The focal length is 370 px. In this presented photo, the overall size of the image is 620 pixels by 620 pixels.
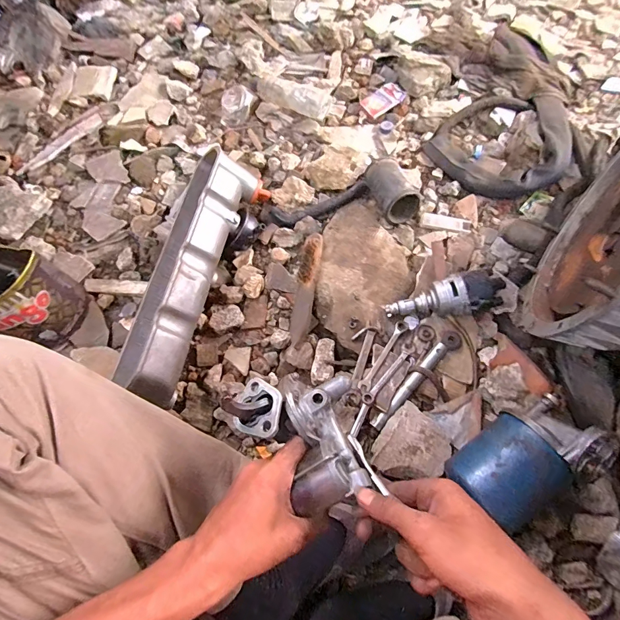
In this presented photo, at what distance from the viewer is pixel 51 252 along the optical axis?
29.96 inches

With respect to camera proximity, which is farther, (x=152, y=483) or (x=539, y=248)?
(x=539, y=248)

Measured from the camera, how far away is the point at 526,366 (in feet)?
1.896

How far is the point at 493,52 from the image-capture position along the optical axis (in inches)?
35.24

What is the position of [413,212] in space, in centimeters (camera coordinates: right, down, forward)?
(21.5, -20.3, 76.2)

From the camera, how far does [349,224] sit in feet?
2.516

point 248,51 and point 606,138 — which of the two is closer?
point 606,138

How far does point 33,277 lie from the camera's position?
0.577 meters

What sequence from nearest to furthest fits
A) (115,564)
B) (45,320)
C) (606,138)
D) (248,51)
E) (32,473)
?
(32,473) → (115,564) → (45,320) → (606,138) → (248,51)

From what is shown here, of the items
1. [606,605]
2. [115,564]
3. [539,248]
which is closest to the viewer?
[115,564]

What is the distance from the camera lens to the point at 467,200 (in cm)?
76.8

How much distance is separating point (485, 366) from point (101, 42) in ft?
4.382

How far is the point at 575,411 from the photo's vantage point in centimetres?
53.0

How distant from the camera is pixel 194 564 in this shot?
28.5cm

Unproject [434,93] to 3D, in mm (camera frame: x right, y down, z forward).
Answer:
(303, -526, 892)

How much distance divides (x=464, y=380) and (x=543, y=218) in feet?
1.162

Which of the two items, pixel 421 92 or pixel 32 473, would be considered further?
pixel 421 92

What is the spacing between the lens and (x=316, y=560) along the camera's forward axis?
473 mm

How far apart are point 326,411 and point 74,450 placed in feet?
0.746

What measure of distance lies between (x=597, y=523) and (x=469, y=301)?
1.155 feet

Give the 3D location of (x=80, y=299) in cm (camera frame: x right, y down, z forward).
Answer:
(-41.8, -2.0, 66.9)

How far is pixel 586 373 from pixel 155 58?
1.261m

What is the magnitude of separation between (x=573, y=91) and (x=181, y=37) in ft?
3.425
